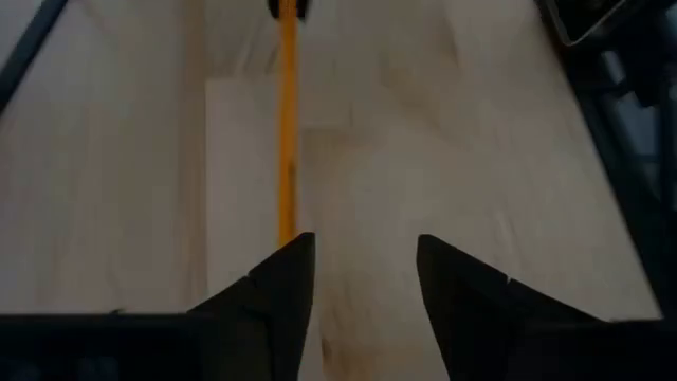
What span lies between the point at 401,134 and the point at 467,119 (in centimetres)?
3.7

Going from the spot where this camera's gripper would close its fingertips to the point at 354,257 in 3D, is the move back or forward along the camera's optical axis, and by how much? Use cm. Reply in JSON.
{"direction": "forward", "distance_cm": 4.2}

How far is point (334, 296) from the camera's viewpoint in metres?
0.146

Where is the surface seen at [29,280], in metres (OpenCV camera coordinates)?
(-0.131, 0.037, 0.142)

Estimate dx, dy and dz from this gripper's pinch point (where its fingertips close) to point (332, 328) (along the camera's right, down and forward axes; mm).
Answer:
(-14, 37, 32)

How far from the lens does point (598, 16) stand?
162mm

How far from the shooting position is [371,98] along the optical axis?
0.585 ft

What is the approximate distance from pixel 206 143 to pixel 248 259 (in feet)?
0.200

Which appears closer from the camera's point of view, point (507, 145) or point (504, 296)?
point (504, 296)

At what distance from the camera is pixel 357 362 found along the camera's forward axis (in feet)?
0.453

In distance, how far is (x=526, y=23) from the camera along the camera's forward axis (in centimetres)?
20.0

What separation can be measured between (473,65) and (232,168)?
0.141 meters

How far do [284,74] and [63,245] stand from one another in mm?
128

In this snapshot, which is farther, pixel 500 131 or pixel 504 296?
pixel 500 131

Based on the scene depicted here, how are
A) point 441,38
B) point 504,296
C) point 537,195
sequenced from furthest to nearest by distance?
point 441,38, point 537,195, point 504,296

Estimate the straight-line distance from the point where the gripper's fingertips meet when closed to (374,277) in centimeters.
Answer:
4.4

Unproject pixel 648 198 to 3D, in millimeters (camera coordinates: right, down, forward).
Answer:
(147, 2, 162)

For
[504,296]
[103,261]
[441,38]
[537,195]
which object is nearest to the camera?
[504,296]

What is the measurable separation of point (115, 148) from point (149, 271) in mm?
63

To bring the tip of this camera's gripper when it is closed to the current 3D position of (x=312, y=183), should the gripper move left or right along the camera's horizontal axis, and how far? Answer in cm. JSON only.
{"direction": "left", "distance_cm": 2.3}

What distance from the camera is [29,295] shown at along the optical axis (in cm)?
14.0

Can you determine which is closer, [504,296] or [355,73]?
[504,296]

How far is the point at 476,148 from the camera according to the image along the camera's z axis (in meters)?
0.172

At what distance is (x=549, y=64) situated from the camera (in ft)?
0.628

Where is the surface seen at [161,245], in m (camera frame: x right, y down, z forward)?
(-0.079, 0.022, 0.149)

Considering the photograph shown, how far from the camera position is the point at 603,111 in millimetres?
175

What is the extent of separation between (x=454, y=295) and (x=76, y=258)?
155 mm
